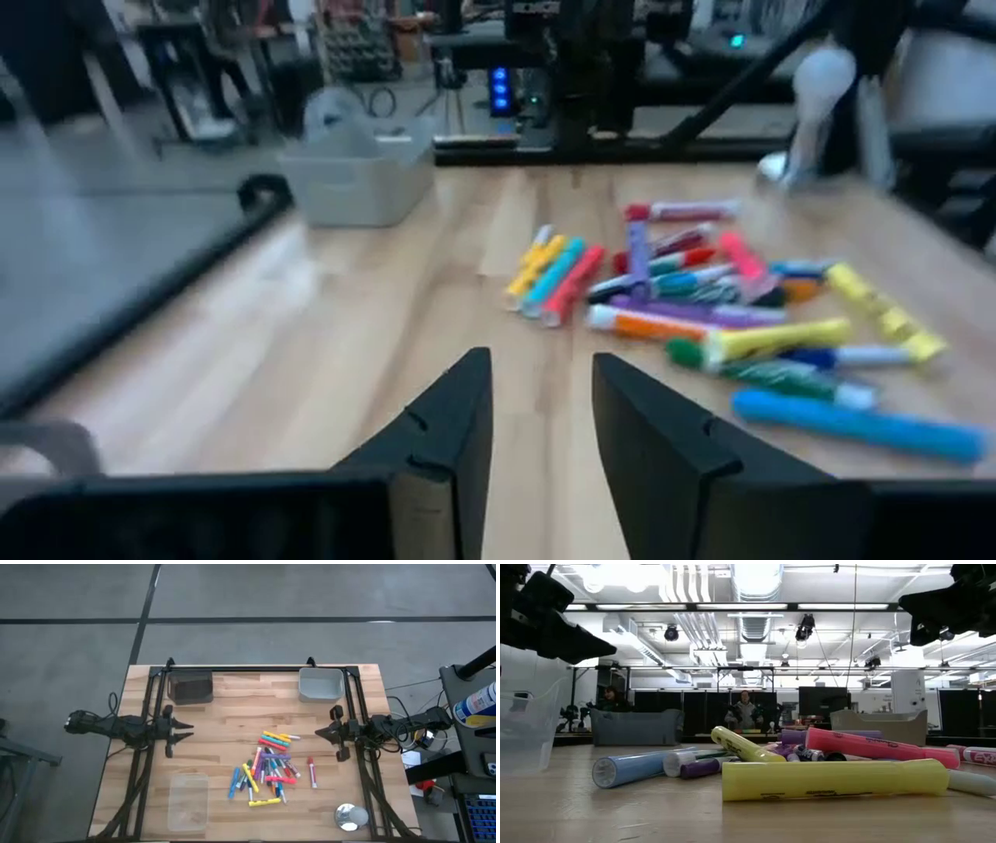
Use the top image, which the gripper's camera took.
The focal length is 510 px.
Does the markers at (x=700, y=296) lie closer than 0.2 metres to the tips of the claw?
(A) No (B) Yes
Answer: A
